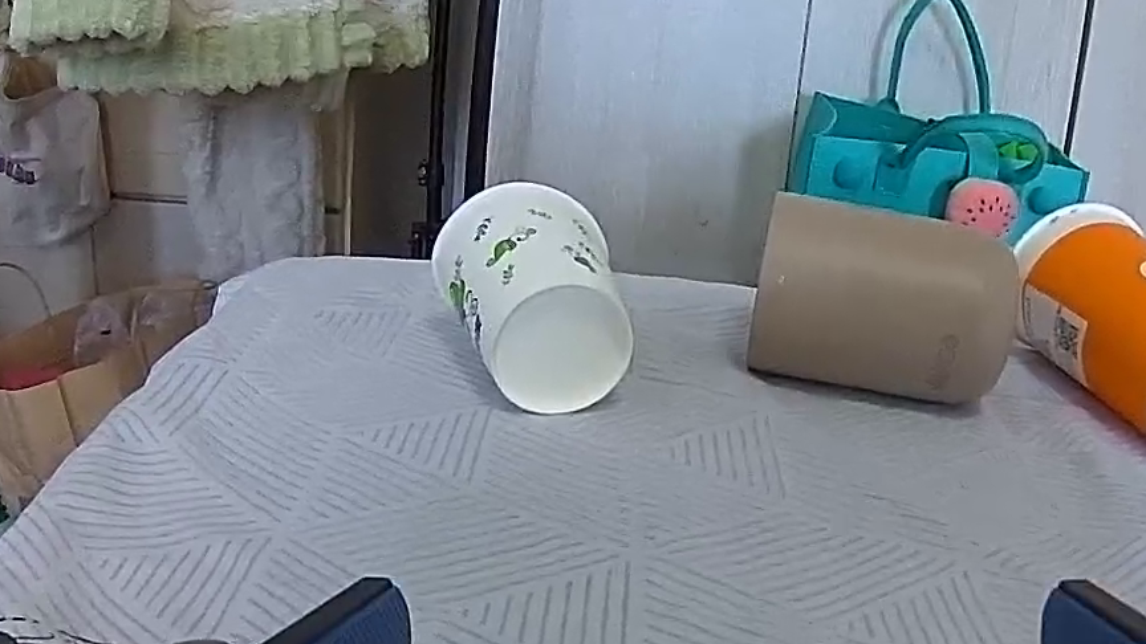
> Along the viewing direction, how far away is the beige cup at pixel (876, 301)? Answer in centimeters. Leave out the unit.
37.5
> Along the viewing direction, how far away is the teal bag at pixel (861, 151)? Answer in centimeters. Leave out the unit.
89.8
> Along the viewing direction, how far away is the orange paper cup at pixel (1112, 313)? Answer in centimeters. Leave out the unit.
40.4
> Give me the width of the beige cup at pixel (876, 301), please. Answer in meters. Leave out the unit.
0.072
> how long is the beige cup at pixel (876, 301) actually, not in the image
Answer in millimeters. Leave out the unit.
101
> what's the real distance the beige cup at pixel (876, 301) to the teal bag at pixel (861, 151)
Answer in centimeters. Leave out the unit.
55.5
